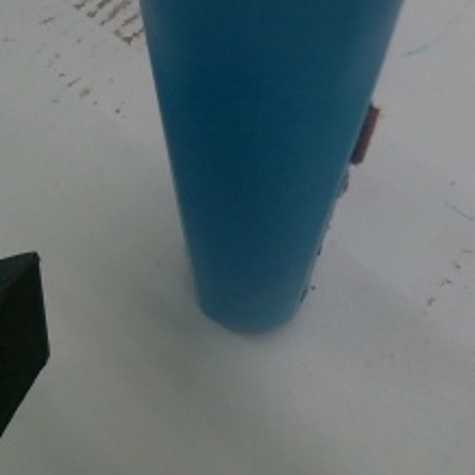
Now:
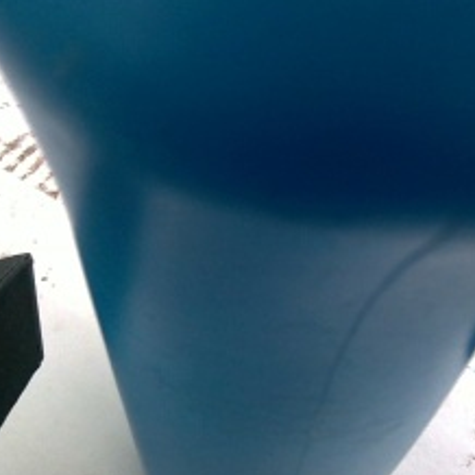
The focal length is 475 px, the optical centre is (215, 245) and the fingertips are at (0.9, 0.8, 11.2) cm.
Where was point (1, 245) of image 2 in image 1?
[83, 81]
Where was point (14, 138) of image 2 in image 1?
out of view
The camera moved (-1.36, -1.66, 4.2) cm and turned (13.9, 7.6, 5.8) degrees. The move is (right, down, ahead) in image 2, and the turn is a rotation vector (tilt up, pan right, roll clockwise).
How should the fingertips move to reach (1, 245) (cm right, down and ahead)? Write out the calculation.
Match in image 1: (83, 81)
Lens distortion: small
With the camera's turn undone = (83, 81) rotated by (-13.9, -7.6, -5.8) degrees = (10, 215)
Shift in y = 215 - 245 = -30 px
Pixels from centre = 215 - 245 = -30 px
Depth = (focal length * move down - pixels from centre * move ahead) / shift = (475 * (-1.66) - (-30) * 4.2) / (-30) = (-788.5 - (-126)) / (-30) = -662.5 / (-30) = 22.1 cm
Right of the camera = (x - centre x) * depth / focal length = (1 - 215) * 22.1 / 475 = -10.0 cm
Down from the camera = (y - centre y) * depth / focal length = (245 - 245) * 22.1 / 475 = 0.0 cm
From the fingertips = (right, down, depth) - fingertips = (-10.0, 0.0, 22.1) - (0.9, 0.8, 11.2) = (-10.9, -0.8, 10.9) cm
Would closing now pinch that exact spot? no
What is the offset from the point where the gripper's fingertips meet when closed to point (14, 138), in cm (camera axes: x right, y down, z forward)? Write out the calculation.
Match in image 1: out of view, so can't triangulate
Depth ≈ 26.0 cm
Right of the camera = (x - centre x) * depth / focal length = (14 - 215) * 26.0 / 475 = -11.0 cm
Down from the camera = (y - centre y) * depth / focal length = (138 - 245) * 26.0 / 475 = -5.9 cm
From the fingertips = (right, down, depth) - fingertips = (-11.0, -5.9, 26.0) - (0.9, 0.8, 11.2) = (-11.9, -6.7, 14.8) cm
Would closing now pinch that exact spot? no
